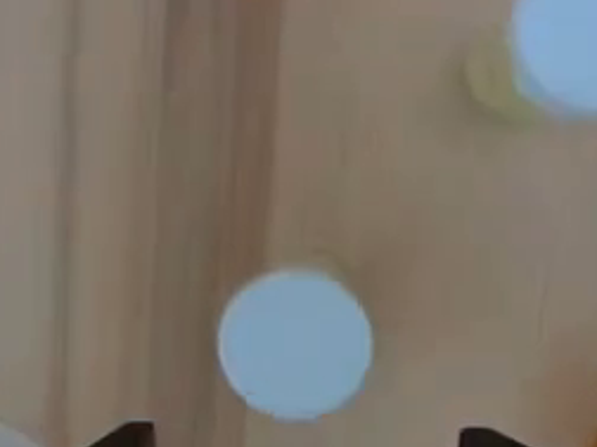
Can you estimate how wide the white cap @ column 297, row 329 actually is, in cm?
2.6 cm.
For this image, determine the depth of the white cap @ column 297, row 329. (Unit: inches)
5.2 in.
